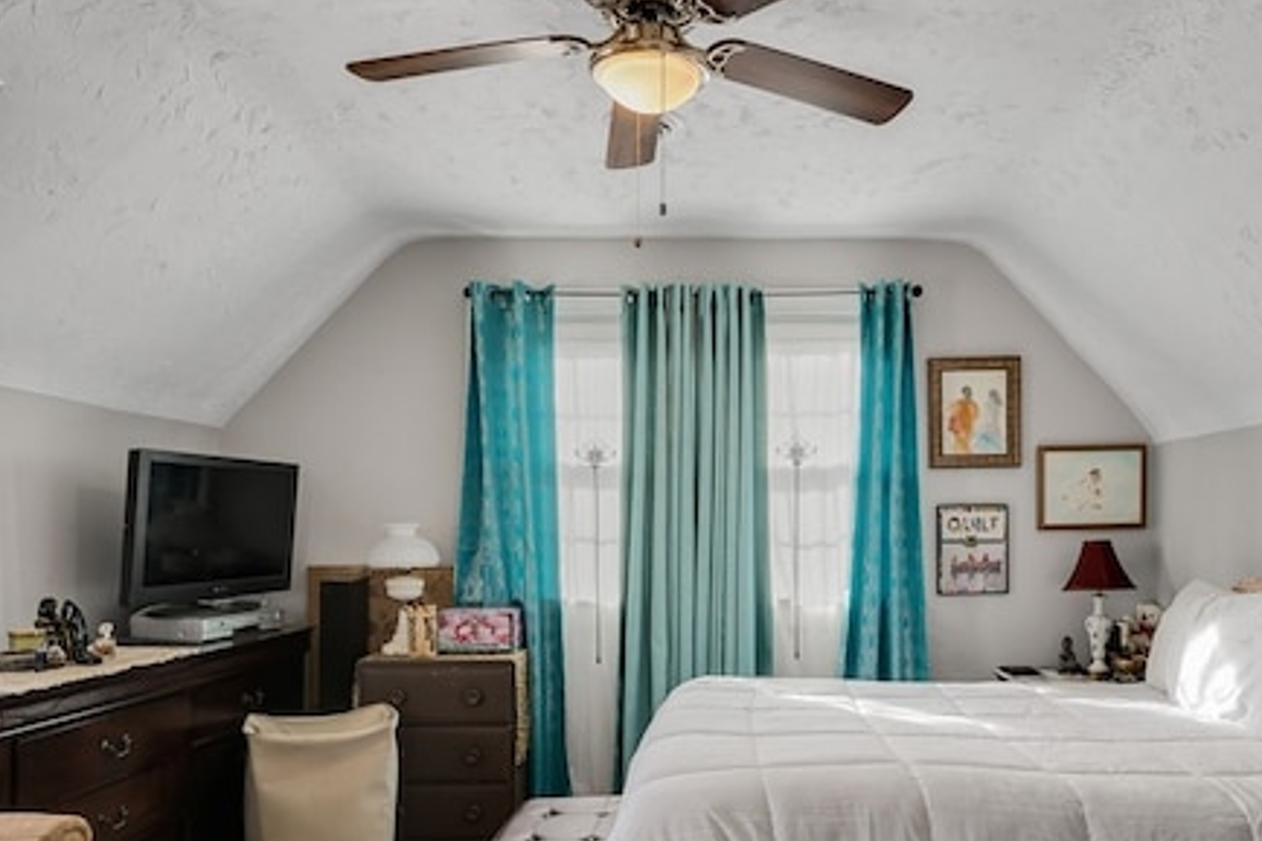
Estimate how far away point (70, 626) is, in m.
2.83
